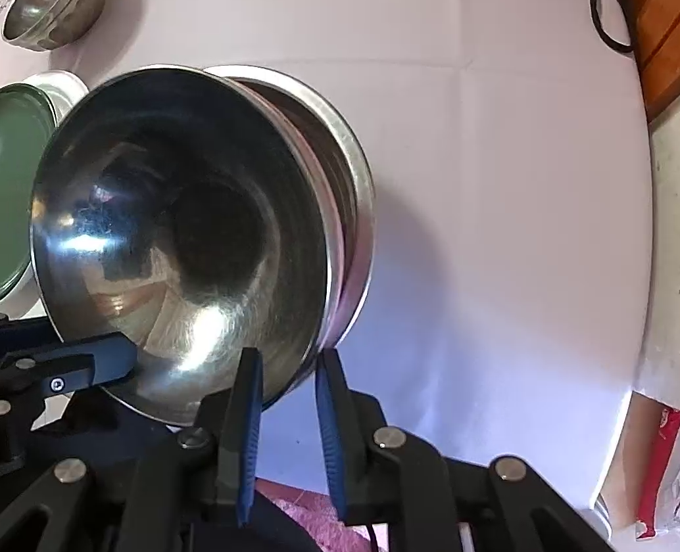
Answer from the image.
Any idea how far the spot at [181, 192] is from the spot at [207, 321], in cm? Return JSON. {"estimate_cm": 5.5}
Quick one: depth of the spot at [426, 369], in cm? Return JSON. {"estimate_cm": 18.2}
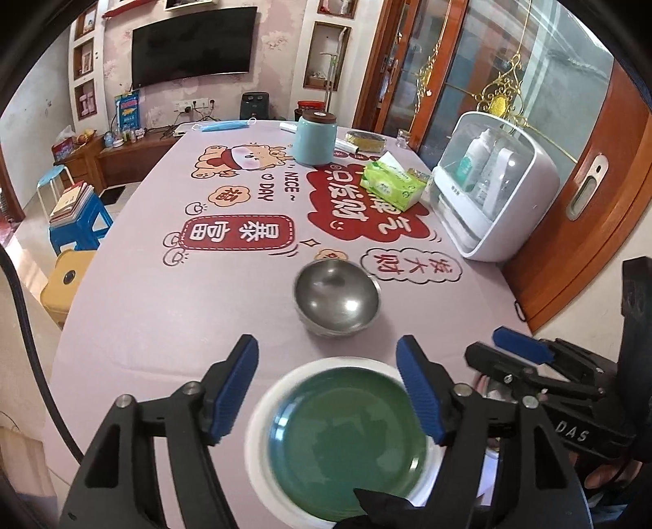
Any idea how far the spot at [445, 437] is from the spot at [330, 480], in cm? Return JSON. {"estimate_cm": 19.9}
Quick one: depth of the spot at [536, 218], in cm? Return JSON. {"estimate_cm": 35.7}
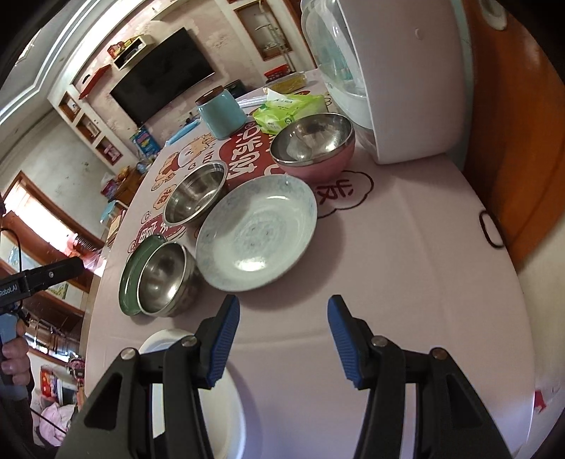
Any idea how far the spot at [236, 112] is from the spot at [162, 128], in cm? Return JSON. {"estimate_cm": 204.8}
Quick one: depth of the spot at [311, 370], in cm? Return JSON. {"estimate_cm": 17.7}
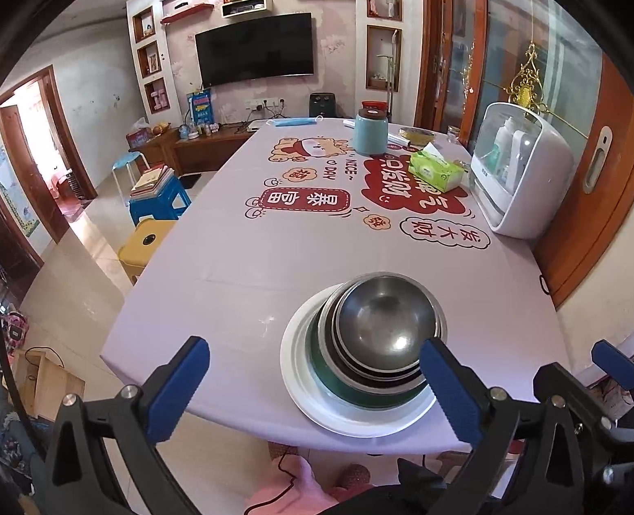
Any idea how far the spot at [229, 171] is from the spot at [433, 177], in cm? Return JSON. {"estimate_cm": 56.4}
Quick one: depth of the spot at [433, 177], in cm? Return JSON. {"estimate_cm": 57.9}
